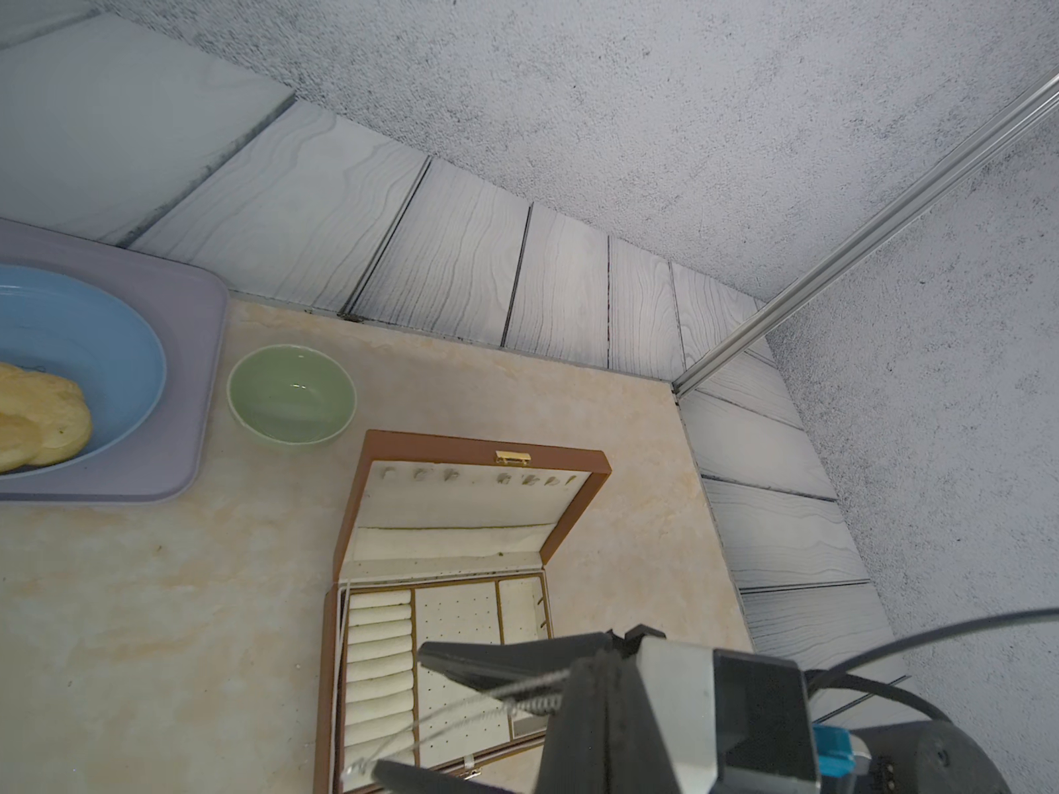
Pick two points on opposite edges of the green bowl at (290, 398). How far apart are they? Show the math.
Physical size ≈ 10.2 cm
Edge pixels: (291, 345), (291, 444)
Apparent size = 444 - 345 = 99 px
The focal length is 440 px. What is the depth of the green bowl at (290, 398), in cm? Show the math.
Distance from the camera = focal length · physical size / apparent size = 440 · 10.2 / 99 = 45.3 cm
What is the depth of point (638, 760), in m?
0.064
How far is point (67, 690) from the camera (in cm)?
33.8
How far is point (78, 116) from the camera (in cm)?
37.5
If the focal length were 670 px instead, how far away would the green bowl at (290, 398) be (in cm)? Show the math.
Distance from the camera = focal length · physical size / apparent size = 670 · 10.2 / 99 = 69.0 cm
